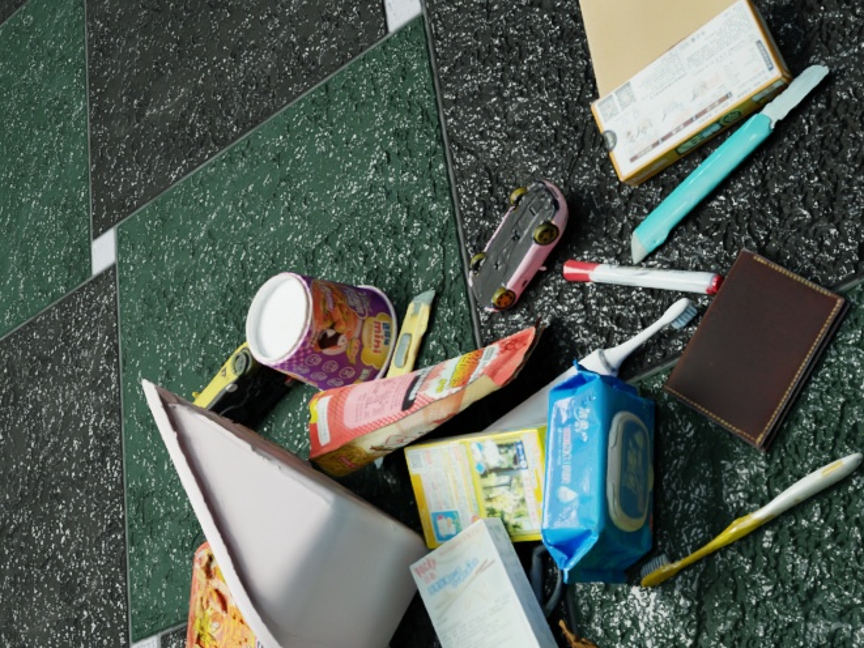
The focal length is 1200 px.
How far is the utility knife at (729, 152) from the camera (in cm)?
91.1
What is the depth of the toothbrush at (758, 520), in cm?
83.6
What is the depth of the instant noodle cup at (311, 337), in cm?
108.2
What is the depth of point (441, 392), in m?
0.941
